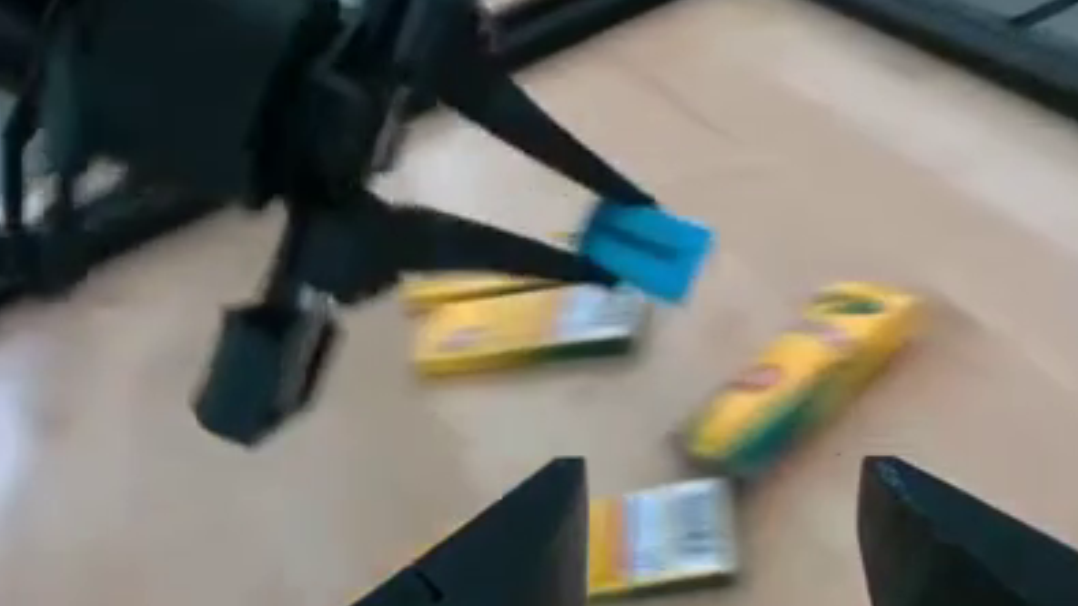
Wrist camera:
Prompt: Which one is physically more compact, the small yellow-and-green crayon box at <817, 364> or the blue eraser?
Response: the blue eraser

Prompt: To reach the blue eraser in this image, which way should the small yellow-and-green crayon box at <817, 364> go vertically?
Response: up

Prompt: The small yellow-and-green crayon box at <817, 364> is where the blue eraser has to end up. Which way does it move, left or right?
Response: right

